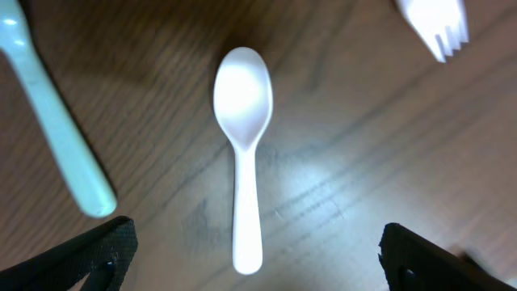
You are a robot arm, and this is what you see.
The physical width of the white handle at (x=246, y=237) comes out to 1.7 cm.
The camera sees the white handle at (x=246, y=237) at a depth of 18.2 cm.
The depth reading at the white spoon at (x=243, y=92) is 14.4 cm.
